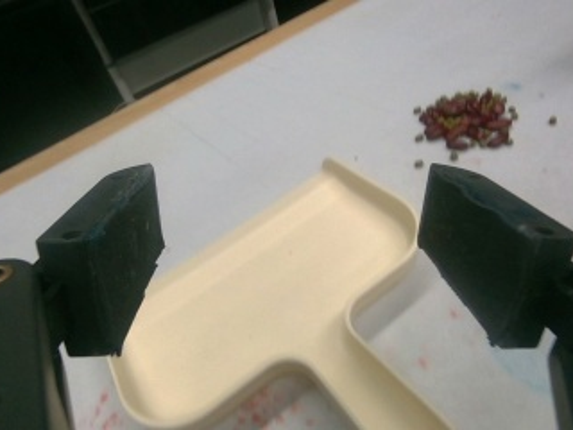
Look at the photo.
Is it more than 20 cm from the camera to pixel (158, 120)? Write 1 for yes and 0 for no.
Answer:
1
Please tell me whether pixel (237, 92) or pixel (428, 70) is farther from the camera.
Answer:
Pixel (237, 92), by depth.
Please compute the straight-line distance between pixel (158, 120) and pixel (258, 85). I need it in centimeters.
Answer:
About 11.0 cm, straight-line.
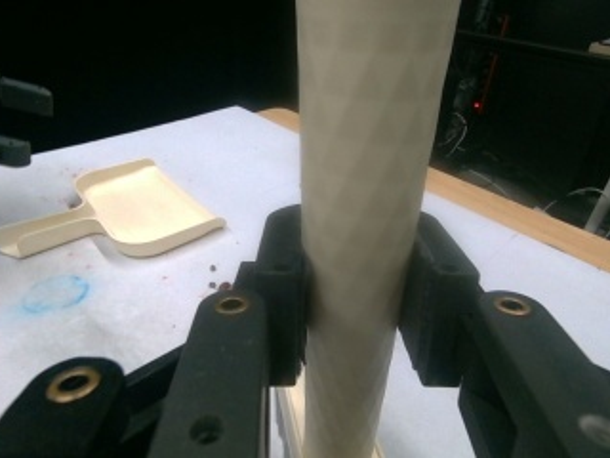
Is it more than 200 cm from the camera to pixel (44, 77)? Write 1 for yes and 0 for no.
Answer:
0
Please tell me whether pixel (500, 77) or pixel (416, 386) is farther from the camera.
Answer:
Pixel (500, 77), by depth.
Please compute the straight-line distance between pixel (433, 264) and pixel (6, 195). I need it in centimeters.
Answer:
About 52.9 cm, straight-line.
